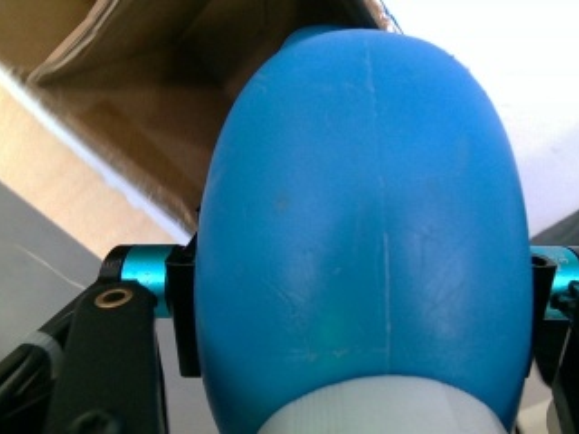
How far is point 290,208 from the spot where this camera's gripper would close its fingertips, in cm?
5.0

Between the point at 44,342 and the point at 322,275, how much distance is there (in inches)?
2.08

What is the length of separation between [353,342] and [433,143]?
36 mm

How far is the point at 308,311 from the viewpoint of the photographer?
0.208 ft

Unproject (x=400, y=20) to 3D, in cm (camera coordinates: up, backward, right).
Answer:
(12.9, -25.4, 7.3)

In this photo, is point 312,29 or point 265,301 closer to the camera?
point 265,301

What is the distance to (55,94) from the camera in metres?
0.130

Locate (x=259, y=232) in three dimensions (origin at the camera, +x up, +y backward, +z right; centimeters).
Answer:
(-0.3, -6.7, -0.5)

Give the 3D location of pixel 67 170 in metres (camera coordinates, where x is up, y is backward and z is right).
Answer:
(0.037, -0.321, -0.176)

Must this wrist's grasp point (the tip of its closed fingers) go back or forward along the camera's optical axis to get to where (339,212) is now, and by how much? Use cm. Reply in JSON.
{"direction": "back", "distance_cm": 4.8}

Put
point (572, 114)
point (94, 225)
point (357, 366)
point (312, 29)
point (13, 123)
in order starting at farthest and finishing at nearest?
point (94, 225)
point (13, 123)
point (572, 114)
point (312, 29)
point (357, 366)

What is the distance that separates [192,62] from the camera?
0.264 meters

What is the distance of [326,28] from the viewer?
0.834 feet

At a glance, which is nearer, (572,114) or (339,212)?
(339,212)

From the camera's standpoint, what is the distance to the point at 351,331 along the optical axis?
0.062 metres

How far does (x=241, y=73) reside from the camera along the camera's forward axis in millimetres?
274

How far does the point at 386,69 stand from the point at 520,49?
0.246 meters

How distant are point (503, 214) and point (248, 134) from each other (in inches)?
1.89

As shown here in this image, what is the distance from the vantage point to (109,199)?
1.088ft

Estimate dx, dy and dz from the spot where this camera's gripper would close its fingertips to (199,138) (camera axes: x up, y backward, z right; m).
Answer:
(0.046, -0.083, -0.059)

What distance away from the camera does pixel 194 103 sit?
220mm

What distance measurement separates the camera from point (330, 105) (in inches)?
2.75

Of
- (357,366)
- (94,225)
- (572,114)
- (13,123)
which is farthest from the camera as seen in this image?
(94,225)

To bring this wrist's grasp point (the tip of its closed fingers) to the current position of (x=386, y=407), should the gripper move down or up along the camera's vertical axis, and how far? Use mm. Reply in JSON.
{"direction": "down", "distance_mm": 19}

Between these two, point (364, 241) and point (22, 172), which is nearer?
point (364, 241)

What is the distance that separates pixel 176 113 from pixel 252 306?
0.152 metres

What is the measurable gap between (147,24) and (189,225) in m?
0.094
